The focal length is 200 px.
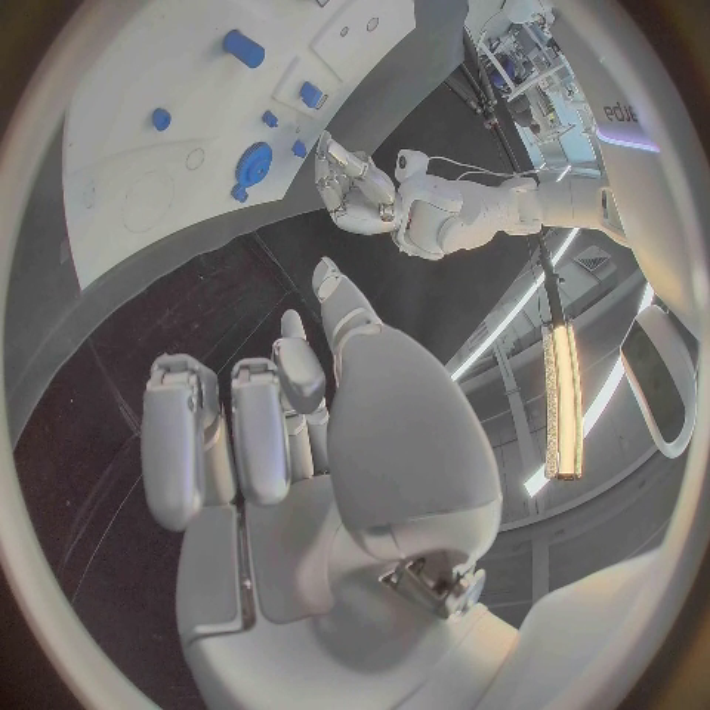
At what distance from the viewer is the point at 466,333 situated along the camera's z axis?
1.232 metres

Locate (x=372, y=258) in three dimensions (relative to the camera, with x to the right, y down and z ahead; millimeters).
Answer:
(123, -411, 1011)

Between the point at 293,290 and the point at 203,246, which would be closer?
the point at 203,246

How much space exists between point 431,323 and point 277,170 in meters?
1.125

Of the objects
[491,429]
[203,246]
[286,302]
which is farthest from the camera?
[491,429]

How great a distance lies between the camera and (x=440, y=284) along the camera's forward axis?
1096mm

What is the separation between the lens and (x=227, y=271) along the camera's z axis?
0.785 m

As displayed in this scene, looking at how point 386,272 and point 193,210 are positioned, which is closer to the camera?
point 193,210

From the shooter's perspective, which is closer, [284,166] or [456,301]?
[284,166]

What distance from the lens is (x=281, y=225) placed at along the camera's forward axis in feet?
3.009

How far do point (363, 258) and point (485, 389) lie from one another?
2.682 m

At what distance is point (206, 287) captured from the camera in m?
0.697

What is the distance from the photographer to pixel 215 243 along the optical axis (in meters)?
0.303

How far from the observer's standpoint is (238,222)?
1.060 ft

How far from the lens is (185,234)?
0.697 ft

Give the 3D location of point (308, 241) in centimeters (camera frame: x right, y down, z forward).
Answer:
(-21.2, -47.2, 96.8)

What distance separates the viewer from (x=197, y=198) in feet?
0.608

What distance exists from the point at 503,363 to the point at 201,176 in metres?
3.166

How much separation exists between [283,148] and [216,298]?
660mm

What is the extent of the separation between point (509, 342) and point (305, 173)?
3.832 metres

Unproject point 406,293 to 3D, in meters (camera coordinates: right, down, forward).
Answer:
(0.334, -0.286, 1.120)

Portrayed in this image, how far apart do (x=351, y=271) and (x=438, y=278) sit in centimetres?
51.9

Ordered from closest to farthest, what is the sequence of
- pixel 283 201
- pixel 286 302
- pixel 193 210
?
pixel 193 210
pixel 283 201
pixel 286 302
